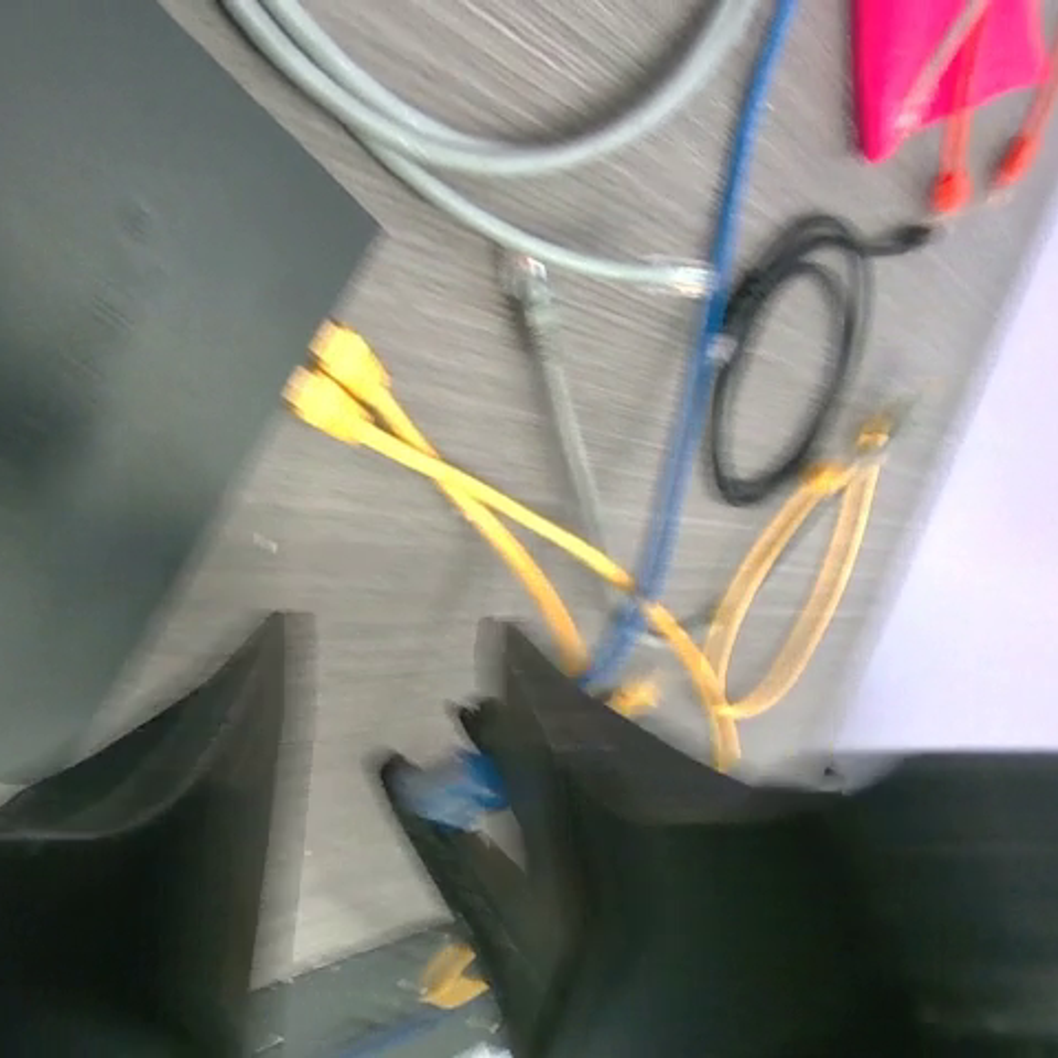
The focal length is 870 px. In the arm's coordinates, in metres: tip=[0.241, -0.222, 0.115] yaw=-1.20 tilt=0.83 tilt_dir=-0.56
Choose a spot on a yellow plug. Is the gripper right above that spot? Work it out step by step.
Yellow plug: at (318, 402)
Spot straight below the gripper: (177, 512)
Offset right in the picture ≈ 0.047 m
Offset up in the picture ≈ 0.016 m
Picture right, in the arm's axes = (cos(yaw), sin(yaw)) = (cos(-1.20), sin(-1.20)) = (0.362, -0.932)
Picture up, in the arm's axes = (-sin(yaw), cos(yaw)) = (0.932, 0.362)
Move = offset right × picture right + offset up × picture up = 0.047 × (0.362, -0.932) + 0.016 × (0.932, 0.362) = (0.032, -0.038) m
New position = tip + move = (0.241, -0.222) + (0.032, -0.038) = (0.273, -0.260) m
Distance to move = √(0.032² + (-0.038)²) = 0.050 m
Lined up (within 0.02 m)? 0.050 ≥ 0.02, so no
